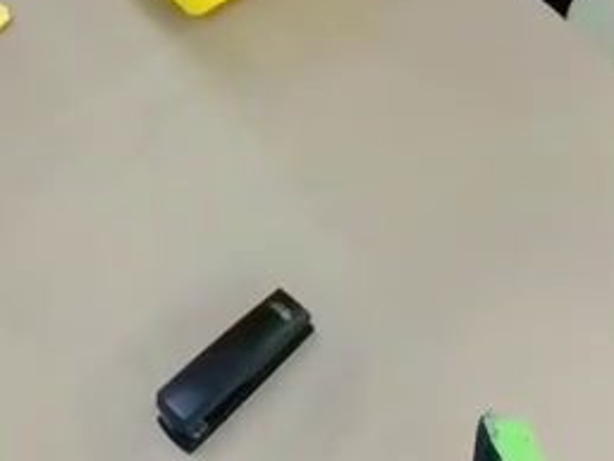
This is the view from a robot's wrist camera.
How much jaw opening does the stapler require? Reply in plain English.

For the stapler, the width is 41 mm.

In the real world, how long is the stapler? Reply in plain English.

The real-world length of the stapler comes to approximately 116 mm.

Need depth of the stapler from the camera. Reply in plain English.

The range from the camera to the stapler is 527 mm.

